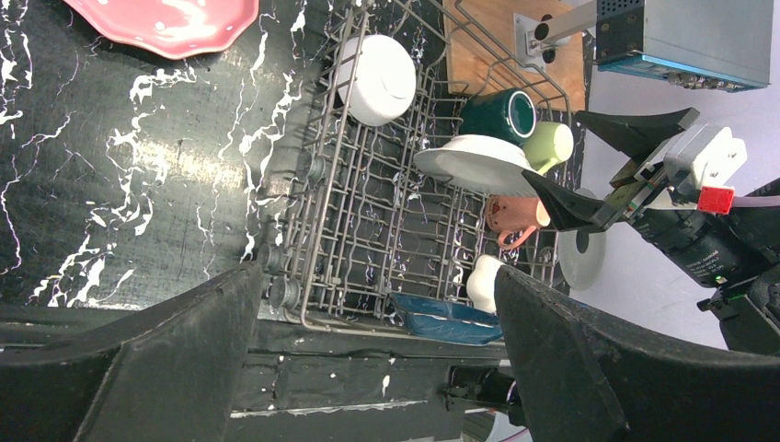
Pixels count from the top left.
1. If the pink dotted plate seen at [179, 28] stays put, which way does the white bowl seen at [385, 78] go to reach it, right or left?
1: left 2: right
1
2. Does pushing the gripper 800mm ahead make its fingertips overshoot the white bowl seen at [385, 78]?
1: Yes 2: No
1
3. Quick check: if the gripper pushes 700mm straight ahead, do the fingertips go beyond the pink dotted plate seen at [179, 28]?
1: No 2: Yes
2
